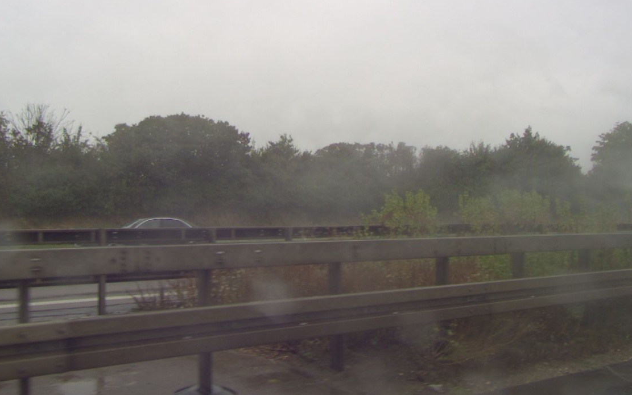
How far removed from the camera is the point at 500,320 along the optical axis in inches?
250

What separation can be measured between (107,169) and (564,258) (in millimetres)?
25321

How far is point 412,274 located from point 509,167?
43.9 meters

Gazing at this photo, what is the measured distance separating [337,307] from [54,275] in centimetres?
227

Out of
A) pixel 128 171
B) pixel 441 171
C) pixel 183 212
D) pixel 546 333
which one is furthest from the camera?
pixel 441 171

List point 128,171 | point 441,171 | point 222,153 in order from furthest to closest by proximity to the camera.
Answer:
point 441,171
point 222,153
point 128,171

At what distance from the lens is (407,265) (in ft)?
21.9

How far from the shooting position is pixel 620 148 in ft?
230

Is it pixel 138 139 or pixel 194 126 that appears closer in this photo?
pixel 138 139

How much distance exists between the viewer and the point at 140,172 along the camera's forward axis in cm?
2986

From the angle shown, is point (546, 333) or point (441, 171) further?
point (441, 171)

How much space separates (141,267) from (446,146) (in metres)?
46.2

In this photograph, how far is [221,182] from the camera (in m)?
33.2

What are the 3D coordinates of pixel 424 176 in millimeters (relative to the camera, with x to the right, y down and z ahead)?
(8284, -1556, 45429)

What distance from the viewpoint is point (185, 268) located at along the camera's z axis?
157 inches

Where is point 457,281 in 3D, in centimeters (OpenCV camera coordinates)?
(129, 75, 549)

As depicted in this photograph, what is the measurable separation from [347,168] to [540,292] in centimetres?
3430

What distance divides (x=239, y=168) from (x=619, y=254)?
88.0ft

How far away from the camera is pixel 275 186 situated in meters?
35.1

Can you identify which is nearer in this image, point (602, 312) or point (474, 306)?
point (474, 306)

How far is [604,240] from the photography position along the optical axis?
304 inches

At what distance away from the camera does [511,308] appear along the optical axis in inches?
250

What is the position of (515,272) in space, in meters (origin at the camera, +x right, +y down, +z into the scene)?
(2.22, 0.81, 6.73)
